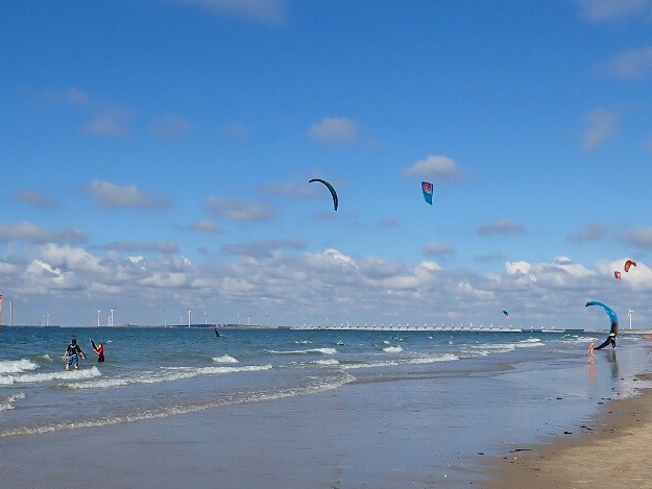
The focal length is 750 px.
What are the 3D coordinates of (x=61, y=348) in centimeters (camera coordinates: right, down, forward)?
(-2659, 1052, 7311)

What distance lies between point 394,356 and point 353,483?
53.2 m

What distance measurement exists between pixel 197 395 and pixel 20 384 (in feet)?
26.7

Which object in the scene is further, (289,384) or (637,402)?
(289,384)

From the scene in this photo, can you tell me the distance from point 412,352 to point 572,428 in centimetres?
5572

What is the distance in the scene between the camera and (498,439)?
14.8 m

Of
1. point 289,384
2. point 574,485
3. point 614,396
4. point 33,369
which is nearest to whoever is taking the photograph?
point 574,485

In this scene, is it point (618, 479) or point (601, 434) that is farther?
point (601, 434)

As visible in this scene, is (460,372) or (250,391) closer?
(250,391)

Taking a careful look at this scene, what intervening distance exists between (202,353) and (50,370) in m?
20.8

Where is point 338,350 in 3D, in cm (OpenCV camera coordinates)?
(116, 1098, 7681)

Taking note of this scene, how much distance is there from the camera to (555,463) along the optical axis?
12.1 m

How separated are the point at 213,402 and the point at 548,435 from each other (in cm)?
986

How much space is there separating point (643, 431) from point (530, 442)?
9.85 feet

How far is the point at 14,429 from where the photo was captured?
50.2 ft

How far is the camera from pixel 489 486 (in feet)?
34.1

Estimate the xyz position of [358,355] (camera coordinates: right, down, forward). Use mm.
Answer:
(2717, 9728, 65603)

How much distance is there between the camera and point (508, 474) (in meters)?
11.2

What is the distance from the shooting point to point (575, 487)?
1026 centimetres

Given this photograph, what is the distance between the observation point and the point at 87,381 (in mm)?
28362

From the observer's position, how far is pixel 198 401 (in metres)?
21.8

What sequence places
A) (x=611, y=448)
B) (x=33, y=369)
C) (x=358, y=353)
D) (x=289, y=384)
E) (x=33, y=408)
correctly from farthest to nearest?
(x=358, y=353)
(x=33, y=369)
(x=289, y=384)
(x=33, y=408)
(x=611, y=448)

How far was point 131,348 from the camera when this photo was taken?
232 ft
